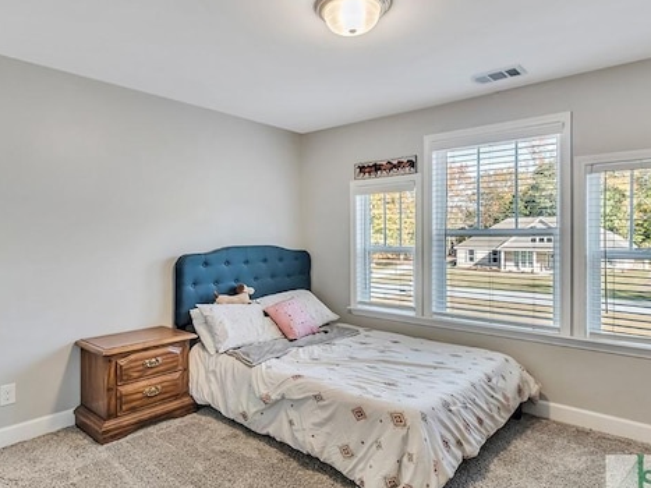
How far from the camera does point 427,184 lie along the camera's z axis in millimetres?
3644

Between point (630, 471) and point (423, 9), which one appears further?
point (630, 471)

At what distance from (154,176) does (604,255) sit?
3209 mm

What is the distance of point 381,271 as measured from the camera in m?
4.02

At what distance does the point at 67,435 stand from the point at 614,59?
414cm

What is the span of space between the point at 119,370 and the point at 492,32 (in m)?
2.95

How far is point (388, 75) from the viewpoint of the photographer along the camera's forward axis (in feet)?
9.59

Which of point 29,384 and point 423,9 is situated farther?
point 29,384

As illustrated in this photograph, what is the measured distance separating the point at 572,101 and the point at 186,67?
8.44 feet

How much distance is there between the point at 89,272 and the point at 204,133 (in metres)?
1.46

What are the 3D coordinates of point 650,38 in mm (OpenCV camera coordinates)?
(1776, -1132, 2461)

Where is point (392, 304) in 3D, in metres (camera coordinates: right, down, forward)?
(0.59, 0.54, 3.93)

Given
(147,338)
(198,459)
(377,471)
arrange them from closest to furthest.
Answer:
(377,471)
(198,459)
(147,338)

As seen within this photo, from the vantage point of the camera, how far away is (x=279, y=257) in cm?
416

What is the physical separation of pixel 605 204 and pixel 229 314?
2.69 meters

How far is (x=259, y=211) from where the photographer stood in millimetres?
4105

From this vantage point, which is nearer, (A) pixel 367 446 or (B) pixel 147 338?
(A) pixel 367 446

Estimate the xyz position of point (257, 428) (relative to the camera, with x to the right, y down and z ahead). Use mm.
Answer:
(-437, 1161, 2714)

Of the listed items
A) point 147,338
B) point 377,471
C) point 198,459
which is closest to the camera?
point 377,471

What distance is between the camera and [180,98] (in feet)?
10.8

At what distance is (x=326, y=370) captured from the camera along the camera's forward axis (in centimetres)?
269

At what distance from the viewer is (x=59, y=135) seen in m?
2.73

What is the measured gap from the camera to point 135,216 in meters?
3.14
